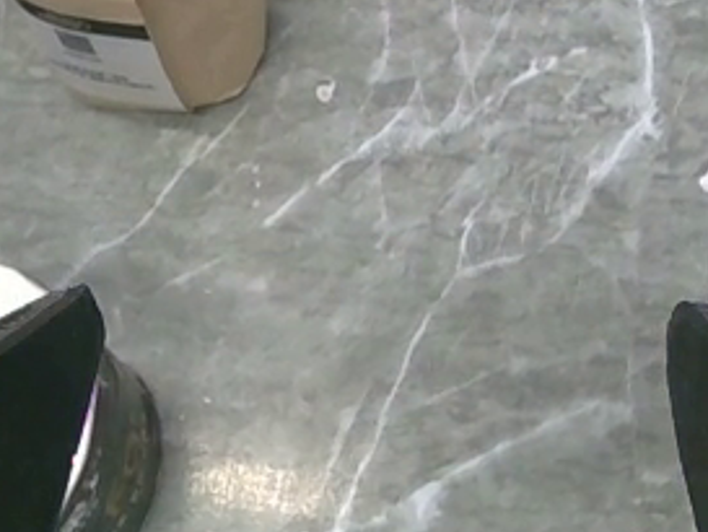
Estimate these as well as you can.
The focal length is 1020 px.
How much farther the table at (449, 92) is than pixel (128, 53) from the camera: 6.7 cm.
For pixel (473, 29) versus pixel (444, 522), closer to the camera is pixel (444, 522).
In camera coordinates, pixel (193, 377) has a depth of 41.1 cm.
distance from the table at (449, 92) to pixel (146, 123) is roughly 13.4 cm
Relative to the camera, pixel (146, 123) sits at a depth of 44.5 cm.
